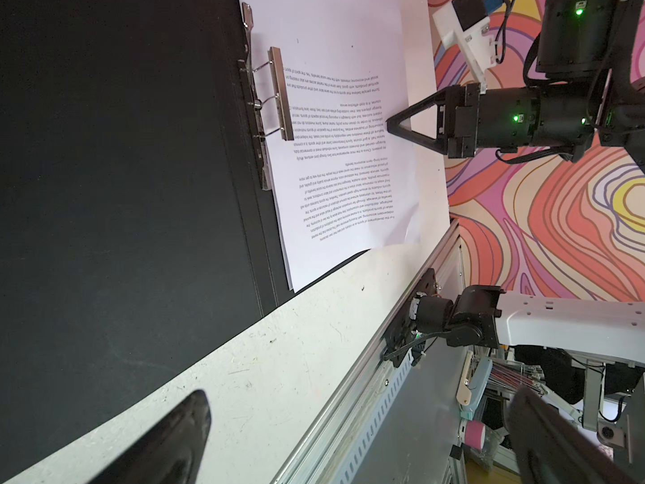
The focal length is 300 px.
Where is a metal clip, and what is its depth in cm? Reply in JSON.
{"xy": [275, 60], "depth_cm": 24.9}
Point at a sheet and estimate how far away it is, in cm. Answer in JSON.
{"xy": [344, 183], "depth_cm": 36.7}
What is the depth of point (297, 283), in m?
0.309
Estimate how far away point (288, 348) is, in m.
0.305
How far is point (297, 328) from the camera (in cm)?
31.4
